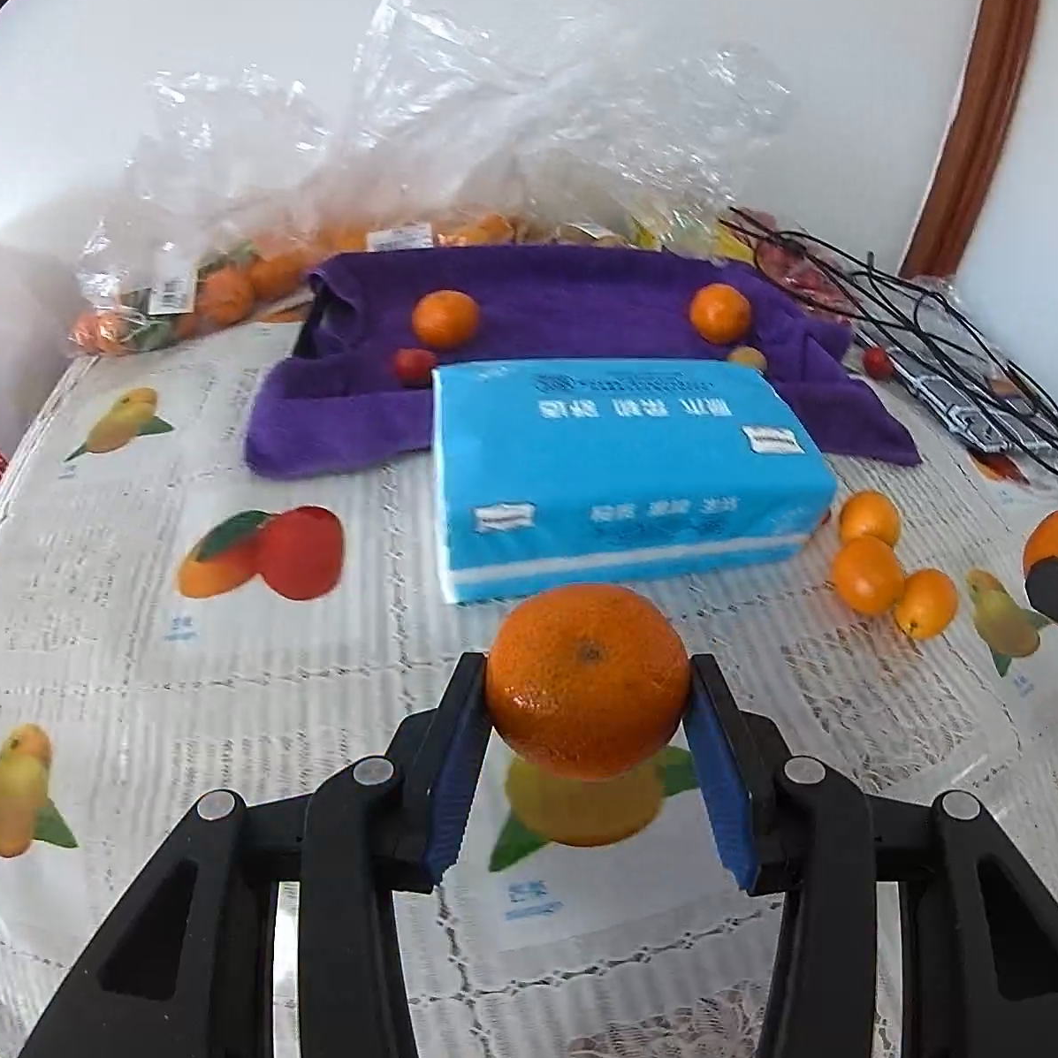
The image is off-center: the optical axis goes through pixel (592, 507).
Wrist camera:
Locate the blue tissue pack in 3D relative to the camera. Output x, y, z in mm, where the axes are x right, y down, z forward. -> -6, -20, 181
